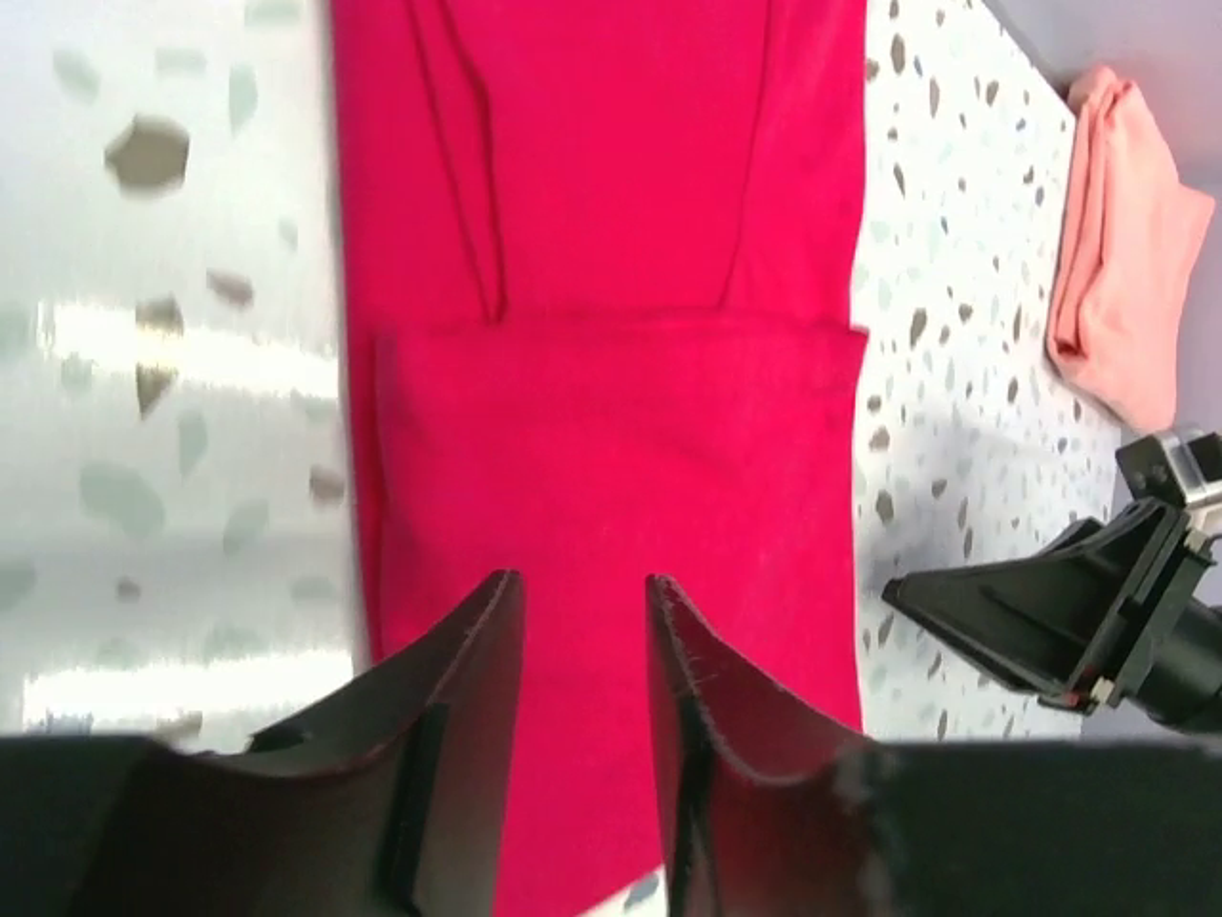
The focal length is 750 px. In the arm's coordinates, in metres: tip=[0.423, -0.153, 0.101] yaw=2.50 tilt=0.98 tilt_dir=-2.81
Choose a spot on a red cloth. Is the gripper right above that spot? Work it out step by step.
Red cloth: pixel (604, 195)
Going straight down, the gripper lands at: (399, 530)
Offset right in the picture ≈ 0.072 m
Offset up in the picture ≈ 0.105 m
Picture right, in the arm's axes = (cos(yaw), sin(yaw)) = (cos(2.50), sin(2.50)) = (-0.801, 0.598)
Picture up, in the arm's axes = (-sin(yaw), cos(yaw)) = (-0.598, -0.801)
Move = offset right · picture right + offset up · picture up = 0.072 · (-0.801, 0.598) + 0.105 · (-0.598, -0.801) = (-0.120, -0.041) m
New position = tip + move = (0.423, -0.153) + (-0.120, -0.041) = (0.303, -0.194) m
Distance to move = √((-0.120)² + (-0.041)²) = 0.127 m
Lined up (within 0.02 m)? 0.127 ≥ 0.02, so no
